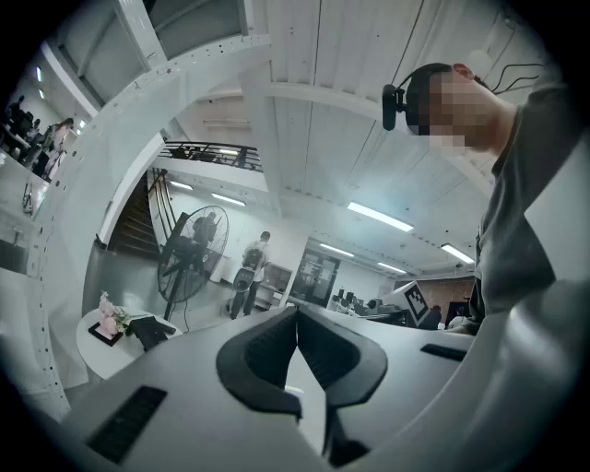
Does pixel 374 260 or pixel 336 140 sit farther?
pixel 374 260

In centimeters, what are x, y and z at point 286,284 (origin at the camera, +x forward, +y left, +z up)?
(348.7, 20.2, -124.4)

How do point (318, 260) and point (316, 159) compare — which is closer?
point (316, 159)

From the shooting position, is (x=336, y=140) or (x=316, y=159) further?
(x=316, y=159)

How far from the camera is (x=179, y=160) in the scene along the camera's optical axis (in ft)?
10.956

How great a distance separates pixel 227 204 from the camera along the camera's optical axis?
13.486ft

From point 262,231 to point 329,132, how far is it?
302.8cm

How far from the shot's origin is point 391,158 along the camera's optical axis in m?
1.445

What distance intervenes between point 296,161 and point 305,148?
1.109ft

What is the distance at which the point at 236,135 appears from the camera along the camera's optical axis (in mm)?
4670

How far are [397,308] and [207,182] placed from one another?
4728 millimetres

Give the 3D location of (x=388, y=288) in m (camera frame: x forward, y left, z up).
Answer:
(5.146, -4.093, -2.240)

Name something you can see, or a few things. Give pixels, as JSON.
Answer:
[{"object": "telephone", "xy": [148, 329]}]

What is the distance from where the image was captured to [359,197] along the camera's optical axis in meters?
2.431

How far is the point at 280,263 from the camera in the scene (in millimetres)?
3700

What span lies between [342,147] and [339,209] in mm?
1543

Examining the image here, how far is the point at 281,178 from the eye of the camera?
273.1 cm

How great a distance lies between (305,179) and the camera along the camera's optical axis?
2.522m
